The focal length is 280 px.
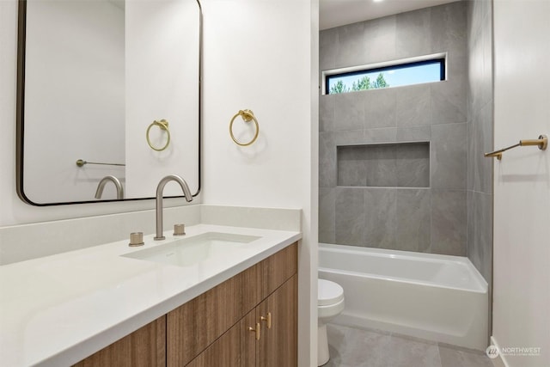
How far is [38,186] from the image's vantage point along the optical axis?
2.96 feet

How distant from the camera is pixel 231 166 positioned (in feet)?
4.99

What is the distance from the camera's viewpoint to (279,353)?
3.79 ft

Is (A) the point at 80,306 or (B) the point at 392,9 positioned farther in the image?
(B) the point at 392,9

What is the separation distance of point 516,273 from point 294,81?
1509mm

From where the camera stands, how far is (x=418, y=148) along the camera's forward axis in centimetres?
289

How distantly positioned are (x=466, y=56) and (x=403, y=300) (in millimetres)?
2273

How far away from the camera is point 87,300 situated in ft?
1.85

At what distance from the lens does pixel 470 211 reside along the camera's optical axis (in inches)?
99.3

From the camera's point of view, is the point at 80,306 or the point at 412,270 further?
the point at 412,270

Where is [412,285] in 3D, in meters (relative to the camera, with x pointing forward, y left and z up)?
(2.15, -1.05, -0.78)

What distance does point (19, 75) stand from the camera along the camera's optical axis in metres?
0.86

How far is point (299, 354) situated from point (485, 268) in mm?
1560

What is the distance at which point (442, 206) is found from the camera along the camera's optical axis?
2723 mm

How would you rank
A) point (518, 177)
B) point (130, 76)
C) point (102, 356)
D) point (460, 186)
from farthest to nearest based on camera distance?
point (460, 186) > point (518, 177) > point (130, 76) > point (102, 356)

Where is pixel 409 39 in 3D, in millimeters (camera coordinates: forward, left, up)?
(2830, -1354, 1453)

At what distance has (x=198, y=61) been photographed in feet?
5.10

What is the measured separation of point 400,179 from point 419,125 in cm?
56

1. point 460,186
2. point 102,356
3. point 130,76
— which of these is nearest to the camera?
point 102,356

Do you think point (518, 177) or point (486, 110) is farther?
point (486, 110)

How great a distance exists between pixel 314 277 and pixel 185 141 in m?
0.97

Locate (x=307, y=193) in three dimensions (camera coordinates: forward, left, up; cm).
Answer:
(135, -15, -5)

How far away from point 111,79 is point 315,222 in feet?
3.59
